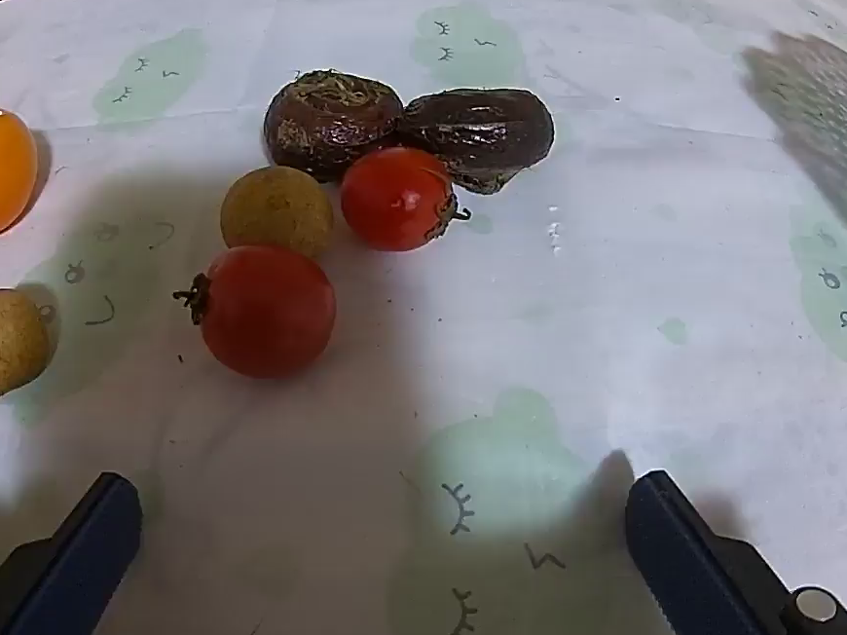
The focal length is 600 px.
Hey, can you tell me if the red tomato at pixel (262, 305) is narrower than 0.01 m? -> no
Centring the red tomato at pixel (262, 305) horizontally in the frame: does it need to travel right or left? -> right
